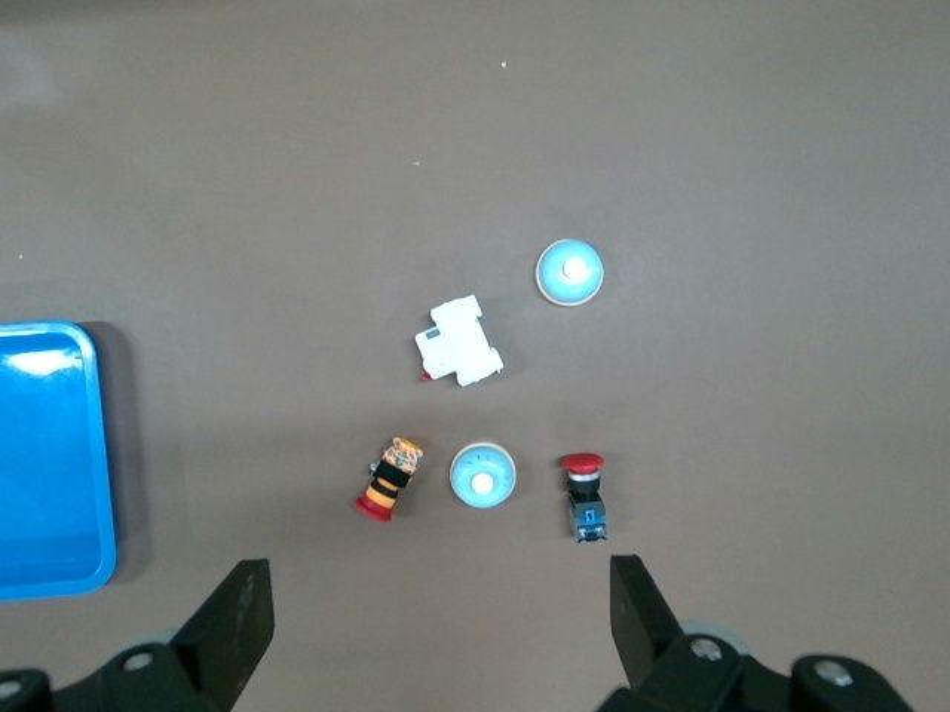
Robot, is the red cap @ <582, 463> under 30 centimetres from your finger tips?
no
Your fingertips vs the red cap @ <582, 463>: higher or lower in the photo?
lower
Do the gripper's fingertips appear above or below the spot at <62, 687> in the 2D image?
above
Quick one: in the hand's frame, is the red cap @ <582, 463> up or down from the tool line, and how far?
8.2 centimetres down
